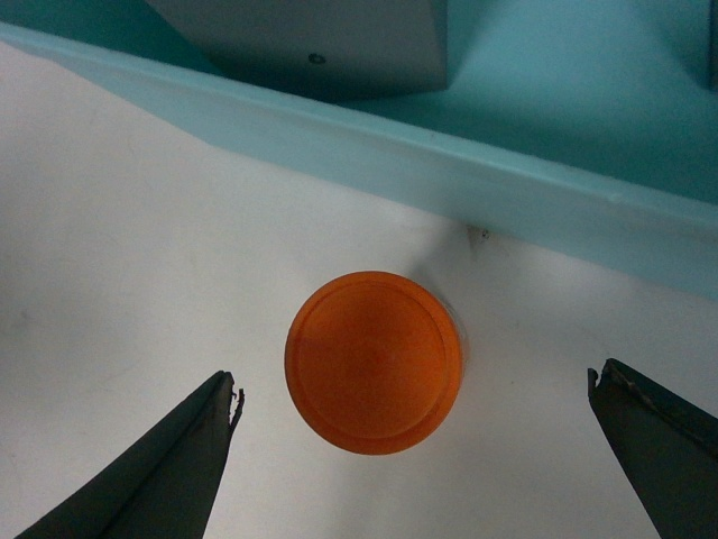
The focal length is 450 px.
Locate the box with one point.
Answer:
[471,198]

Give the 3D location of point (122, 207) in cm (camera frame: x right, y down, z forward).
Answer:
(-12.5, -3.6, 23.3)

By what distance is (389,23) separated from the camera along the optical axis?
0.494 feet

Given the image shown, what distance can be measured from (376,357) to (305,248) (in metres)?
0.10

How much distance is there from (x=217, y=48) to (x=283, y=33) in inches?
1.13

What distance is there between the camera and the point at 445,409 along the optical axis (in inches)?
4.22

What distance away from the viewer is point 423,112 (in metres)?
0.20

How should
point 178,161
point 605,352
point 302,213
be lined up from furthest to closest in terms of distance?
point 178,161, point 302,213, point 605,352

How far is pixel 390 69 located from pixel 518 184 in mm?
107

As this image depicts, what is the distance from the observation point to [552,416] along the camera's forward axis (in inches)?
6.81

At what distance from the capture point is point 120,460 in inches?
2.82

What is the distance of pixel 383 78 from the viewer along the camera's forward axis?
0.608 feet

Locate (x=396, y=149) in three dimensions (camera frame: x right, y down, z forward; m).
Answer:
(0.008, -0.028, 0.102)

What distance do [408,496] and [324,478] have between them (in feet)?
0.12

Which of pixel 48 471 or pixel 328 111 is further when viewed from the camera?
pixel 48 471

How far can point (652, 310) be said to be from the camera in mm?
168

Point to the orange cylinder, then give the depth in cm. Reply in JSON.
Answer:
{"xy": [373, 362], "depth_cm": 11.3}

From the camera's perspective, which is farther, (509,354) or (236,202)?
(236,202)

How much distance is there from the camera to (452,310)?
0.19 meters
